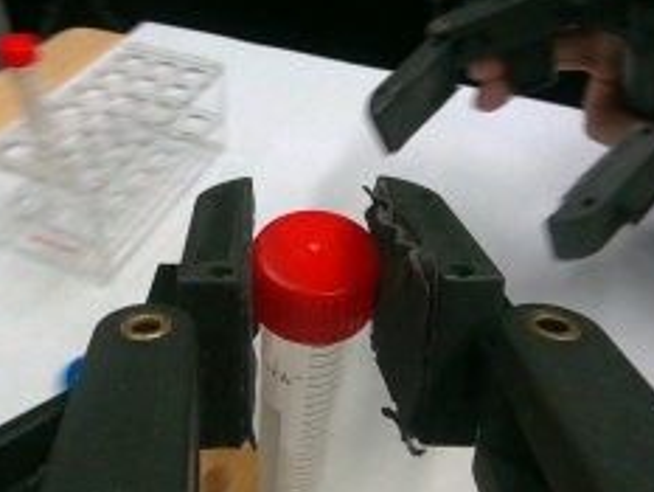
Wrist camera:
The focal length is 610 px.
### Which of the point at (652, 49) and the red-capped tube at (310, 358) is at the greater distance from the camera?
The point at (652, 49) is the more distant one.

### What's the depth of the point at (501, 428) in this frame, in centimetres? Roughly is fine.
It's about 8 centimetres away.

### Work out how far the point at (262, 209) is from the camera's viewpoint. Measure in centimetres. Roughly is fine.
Estimated at 41 centimetres.

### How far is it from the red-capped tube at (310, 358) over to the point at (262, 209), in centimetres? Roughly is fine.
Just about 32 centimetres.

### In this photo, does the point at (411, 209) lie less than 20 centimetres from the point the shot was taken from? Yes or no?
yes

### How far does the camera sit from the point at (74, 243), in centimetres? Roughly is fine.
It's 36 centimetres away.

